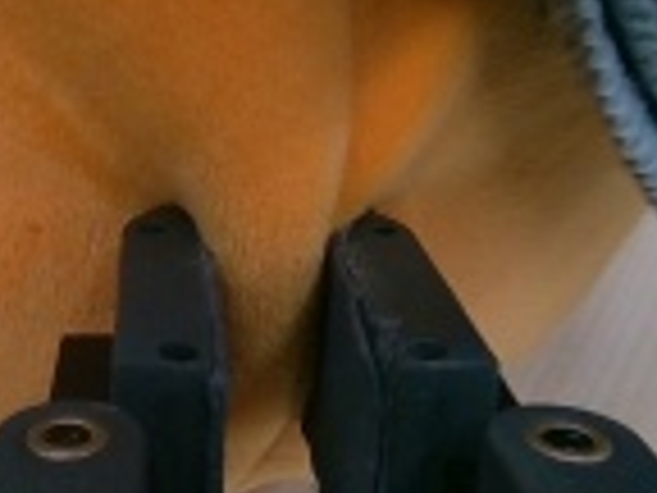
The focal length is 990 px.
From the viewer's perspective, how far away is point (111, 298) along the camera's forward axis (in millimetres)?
101

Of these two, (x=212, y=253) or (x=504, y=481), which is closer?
(x=504, y=481)

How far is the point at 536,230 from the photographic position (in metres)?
0.11

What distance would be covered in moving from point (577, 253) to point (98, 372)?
6.1 cm

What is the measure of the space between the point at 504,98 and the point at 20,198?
0.05 m

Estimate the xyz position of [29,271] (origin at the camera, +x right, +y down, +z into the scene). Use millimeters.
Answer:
(-31, 3, 100)

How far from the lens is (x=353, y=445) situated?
0.277 feet

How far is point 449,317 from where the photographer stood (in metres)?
0.08

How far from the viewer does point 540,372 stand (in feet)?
0.65

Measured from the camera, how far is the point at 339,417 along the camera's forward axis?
89 mm

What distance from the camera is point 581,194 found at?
0.364 feet

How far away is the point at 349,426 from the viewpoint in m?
0.09

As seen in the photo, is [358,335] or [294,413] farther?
[294,413]

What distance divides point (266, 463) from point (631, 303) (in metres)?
0.12

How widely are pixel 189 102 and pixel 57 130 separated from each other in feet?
0.05

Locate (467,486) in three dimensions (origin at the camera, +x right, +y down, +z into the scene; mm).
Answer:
(10, 18, 77)

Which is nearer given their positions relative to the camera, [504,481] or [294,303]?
[504,481]
